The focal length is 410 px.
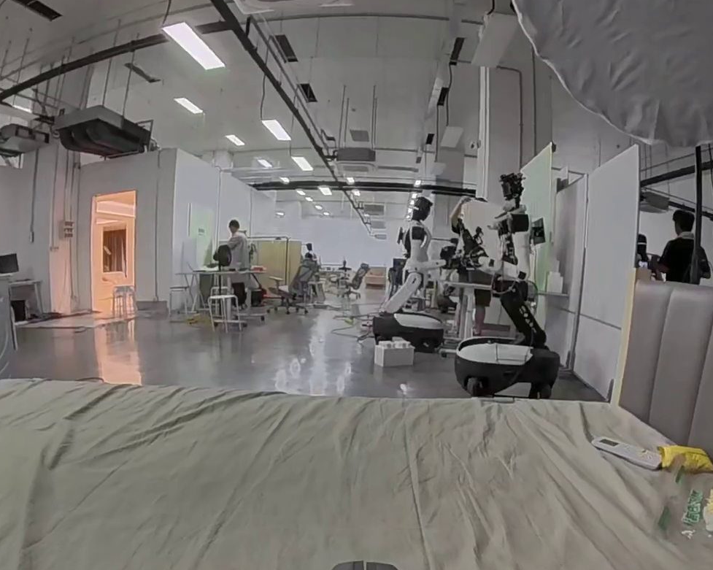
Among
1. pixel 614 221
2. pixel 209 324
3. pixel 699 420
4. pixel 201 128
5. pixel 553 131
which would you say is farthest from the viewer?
pixel 201 128

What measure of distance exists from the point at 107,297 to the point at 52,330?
165.6 cm

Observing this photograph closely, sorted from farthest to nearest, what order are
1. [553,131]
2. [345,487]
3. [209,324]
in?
[553,131] → [209,324] → [345,487]

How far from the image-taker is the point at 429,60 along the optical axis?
6544 mm

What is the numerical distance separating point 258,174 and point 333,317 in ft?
11.542

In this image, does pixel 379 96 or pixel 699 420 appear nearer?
pixel 699 420

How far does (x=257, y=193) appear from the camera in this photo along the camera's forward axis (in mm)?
7713

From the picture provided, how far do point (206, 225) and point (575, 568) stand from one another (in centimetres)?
798.0

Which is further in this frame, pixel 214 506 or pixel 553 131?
pixel 553 131

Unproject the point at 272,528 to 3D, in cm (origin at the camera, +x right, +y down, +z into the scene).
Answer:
(-10.6, 29.0, 43.5)

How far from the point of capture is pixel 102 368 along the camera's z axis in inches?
134.72

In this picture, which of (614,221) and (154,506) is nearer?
(154,506)

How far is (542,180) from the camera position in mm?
3736

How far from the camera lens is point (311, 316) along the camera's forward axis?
630.0 cm

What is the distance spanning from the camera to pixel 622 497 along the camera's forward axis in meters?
0.489

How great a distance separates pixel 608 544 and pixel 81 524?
68.5 cm

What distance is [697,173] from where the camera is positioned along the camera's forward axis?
1106 millimetres

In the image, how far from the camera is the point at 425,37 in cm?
611.8

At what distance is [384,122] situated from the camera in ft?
25.752

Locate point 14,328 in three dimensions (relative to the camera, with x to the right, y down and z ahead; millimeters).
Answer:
(-2357, 132, 2239)

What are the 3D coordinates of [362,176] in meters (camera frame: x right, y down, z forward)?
(0.102, -2.080, 7.815)

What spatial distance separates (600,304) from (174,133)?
7686mm

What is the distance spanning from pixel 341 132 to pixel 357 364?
5.788 m
